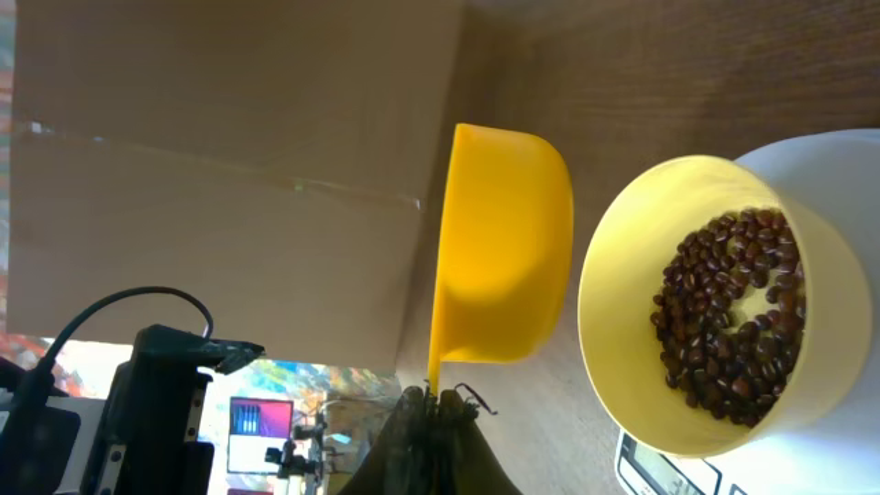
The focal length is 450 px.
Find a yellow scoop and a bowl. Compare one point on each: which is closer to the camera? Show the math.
Yellow scoop: pixel (509, 211), depth: about 9.6 cm
Bowl: pixel (695, 187), depth: about 19.5 cm
Compare the depths: 9.6 < 19.5
Closer: yellow scoop
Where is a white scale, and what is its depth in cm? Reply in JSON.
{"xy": [817, 459], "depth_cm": 16.1}
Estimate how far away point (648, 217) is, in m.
0.221
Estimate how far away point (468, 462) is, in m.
0.062
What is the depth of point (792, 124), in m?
0.225
